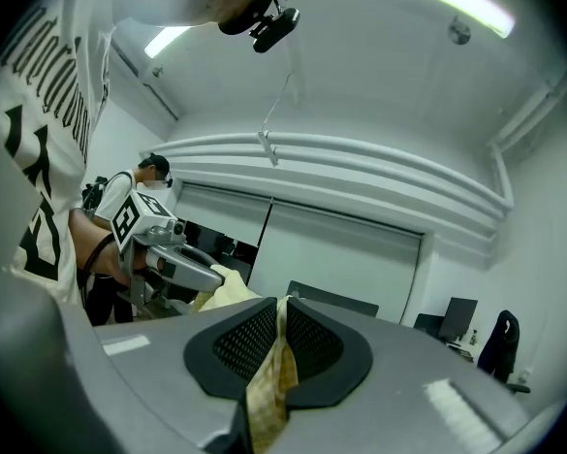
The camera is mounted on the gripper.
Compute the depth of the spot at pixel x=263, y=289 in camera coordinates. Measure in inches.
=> The spot at pixel x=263, y=289 sits about 61.3 inches away.
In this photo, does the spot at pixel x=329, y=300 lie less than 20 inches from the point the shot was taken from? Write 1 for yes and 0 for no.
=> 0
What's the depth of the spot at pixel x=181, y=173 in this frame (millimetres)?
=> It's about 2027 millimetres away.
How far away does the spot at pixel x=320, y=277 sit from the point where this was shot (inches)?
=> Approximately 56.7 inches.
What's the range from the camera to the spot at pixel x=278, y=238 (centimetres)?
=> 163.7 centimetres or so.
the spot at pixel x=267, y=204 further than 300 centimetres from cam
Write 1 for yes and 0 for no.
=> 0
